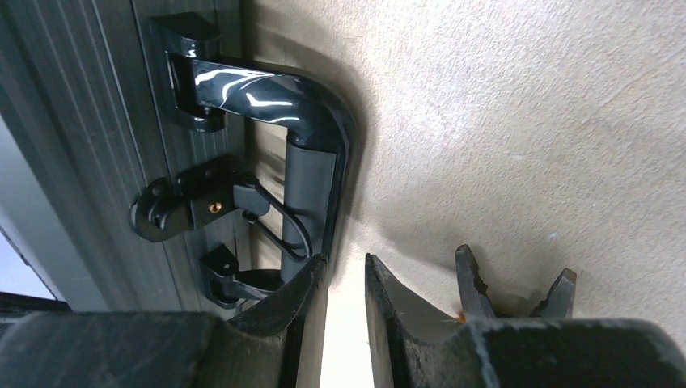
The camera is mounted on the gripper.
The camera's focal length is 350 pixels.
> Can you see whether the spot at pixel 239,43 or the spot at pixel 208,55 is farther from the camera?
the spot at pixel 239,43
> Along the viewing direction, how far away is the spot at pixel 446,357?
4 centimetres
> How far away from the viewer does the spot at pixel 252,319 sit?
7 centimetres
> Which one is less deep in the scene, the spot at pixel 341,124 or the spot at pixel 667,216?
the spot at pixel 667,216
